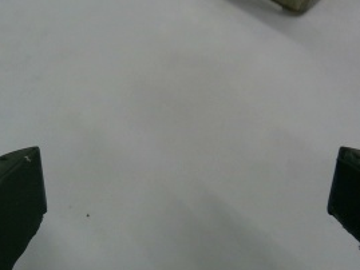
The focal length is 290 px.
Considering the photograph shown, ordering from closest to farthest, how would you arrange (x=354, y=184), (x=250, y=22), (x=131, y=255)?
(x=354, y=184) < (x=131, y=255) < (x=250, y=22)

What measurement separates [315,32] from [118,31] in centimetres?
13.1

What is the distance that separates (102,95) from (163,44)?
0.176 ft

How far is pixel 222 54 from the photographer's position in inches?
7.34

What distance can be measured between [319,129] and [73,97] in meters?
0.139

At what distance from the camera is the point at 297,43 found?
0.196m

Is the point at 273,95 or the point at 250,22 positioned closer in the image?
the point at 273,95

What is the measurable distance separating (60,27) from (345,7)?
0.200m

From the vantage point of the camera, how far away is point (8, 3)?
19.4 cm

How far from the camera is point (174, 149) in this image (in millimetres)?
153

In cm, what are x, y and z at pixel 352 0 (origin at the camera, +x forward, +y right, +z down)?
(22.0, 12.5, -9.8)

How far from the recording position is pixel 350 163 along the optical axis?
8.3 centimetres

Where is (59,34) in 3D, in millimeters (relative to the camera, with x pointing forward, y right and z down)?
(184, -78, -66)

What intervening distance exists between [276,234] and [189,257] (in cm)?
4.2

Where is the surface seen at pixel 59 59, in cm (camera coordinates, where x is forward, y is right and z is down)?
(17.4, -7.4, -4.6)

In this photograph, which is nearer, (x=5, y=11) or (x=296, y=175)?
(x=296, y=175)

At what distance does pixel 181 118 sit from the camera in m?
0.162

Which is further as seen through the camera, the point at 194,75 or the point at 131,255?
the point at 194,75

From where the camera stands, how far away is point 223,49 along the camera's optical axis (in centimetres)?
18.8

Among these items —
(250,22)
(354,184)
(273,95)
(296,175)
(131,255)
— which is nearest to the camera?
(354,184)

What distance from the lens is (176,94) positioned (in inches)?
6.66

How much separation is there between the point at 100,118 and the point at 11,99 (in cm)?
5.3

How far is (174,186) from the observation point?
0.470 feet
